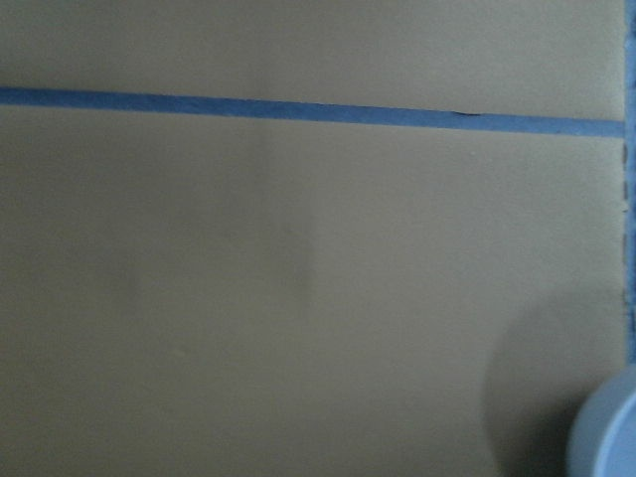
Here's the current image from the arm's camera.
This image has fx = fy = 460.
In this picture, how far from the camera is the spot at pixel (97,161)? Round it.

25 cm.

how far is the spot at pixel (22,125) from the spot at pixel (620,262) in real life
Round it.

35 cm.

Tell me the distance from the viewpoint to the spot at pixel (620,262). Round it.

27 cm.

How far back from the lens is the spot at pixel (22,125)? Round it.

25 cm.

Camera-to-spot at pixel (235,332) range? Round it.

25 cm.

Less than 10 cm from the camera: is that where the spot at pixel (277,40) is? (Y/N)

N.

